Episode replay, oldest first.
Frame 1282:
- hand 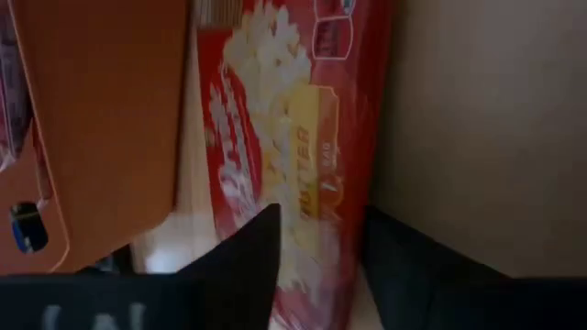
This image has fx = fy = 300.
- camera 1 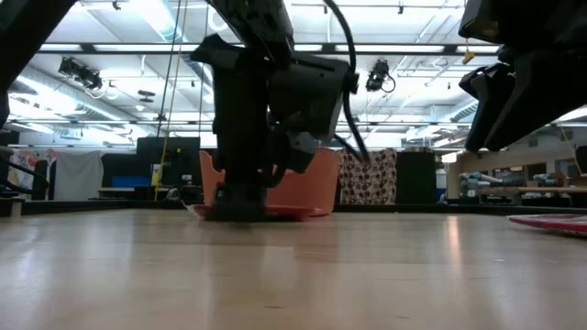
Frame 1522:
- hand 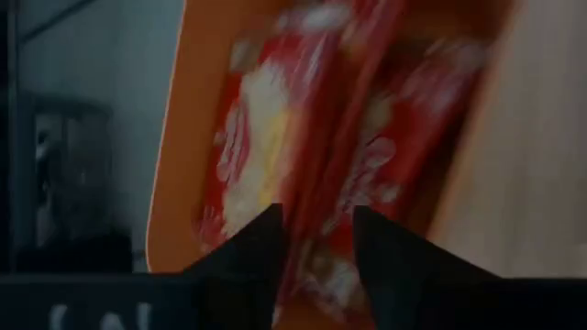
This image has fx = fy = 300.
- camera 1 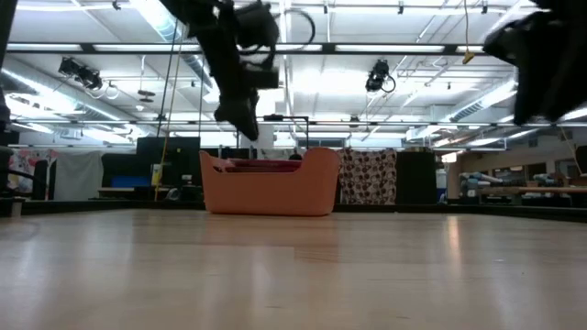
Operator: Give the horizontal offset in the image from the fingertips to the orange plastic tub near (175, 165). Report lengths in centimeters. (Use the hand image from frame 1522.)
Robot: left: 9.8 cm
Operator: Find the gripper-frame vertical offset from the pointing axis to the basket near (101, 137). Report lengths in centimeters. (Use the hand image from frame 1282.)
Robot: up: 1.7 cm
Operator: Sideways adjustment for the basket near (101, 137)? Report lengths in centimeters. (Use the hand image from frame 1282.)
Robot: left: 11.5 cm
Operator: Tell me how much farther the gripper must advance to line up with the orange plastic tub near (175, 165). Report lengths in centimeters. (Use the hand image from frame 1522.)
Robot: 10.5 cm
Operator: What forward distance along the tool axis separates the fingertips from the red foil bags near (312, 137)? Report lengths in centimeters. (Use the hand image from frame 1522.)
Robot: 5.5 cm
